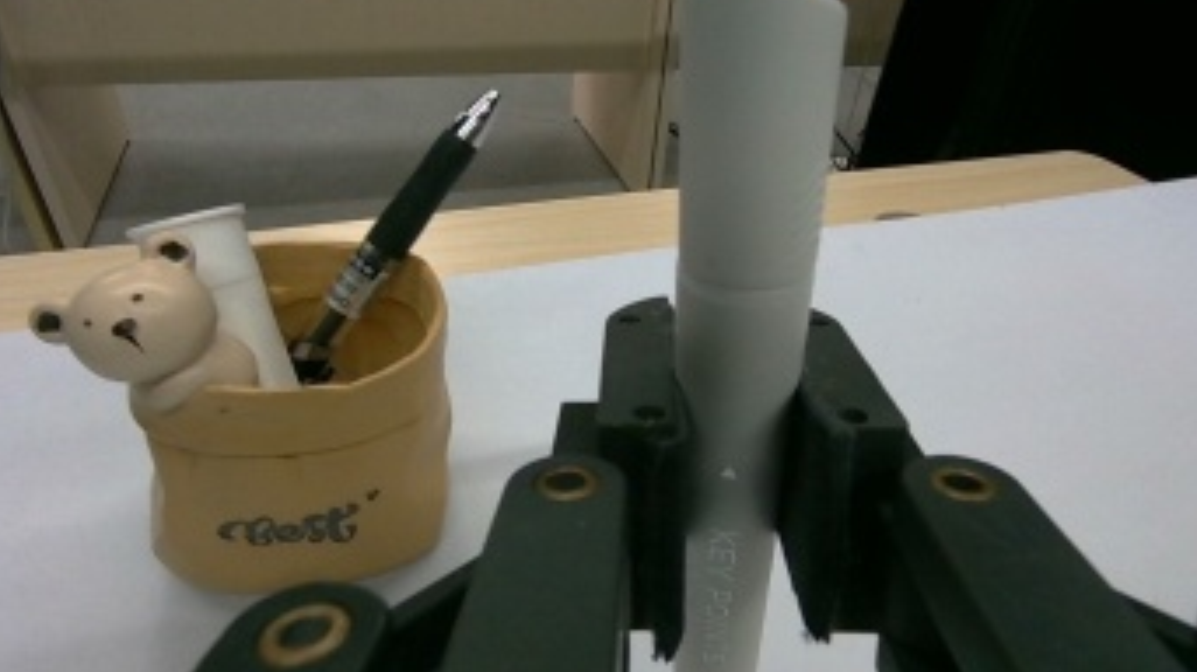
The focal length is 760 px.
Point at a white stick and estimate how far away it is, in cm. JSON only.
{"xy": [761, 19], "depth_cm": 6.5}
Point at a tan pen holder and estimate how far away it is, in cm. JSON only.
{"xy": [302, 474], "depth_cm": 18.2}
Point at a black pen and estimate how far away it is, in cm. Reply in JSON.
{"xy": [400, 225], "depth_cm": 20.7}
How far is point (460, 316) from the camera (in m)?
0.325
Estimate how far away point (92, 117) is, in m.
1.611
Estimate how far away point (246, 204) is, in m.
1.658
